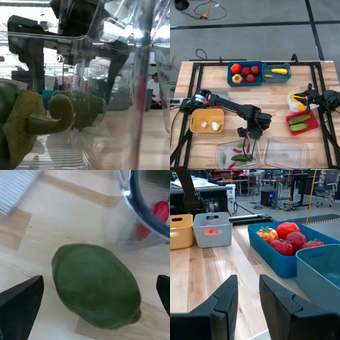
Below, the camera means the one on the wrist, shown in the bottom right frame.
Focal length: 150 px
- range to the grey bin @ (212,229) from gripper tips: 43.9 cm
